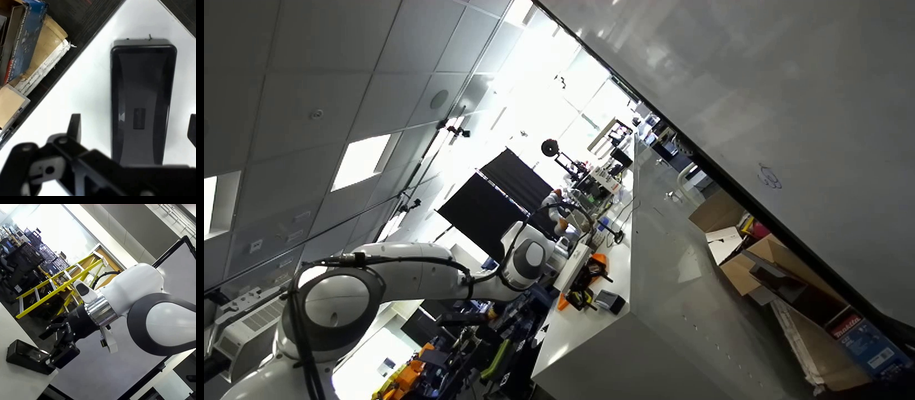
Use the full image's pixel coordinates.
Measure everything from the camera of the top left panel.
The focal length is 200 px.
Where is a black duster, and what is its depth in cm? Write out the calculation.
Position in the image: (141, 90)
Opposite edges: (111, 102), (170, 102)
Apparent size = 170 - 111 = 59 px
True size: about 4.8 cm
Distance from the camera = focal length * true size / apparent size = 200 * 4.8 / 59 = 16.3 cm
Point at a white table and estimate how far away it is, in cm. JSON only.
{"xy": [86, 90], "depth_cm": 18.7}
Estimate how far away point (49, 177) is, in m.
0.116
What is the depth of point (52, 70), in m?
1.197
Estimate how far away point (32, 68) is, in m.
1.138
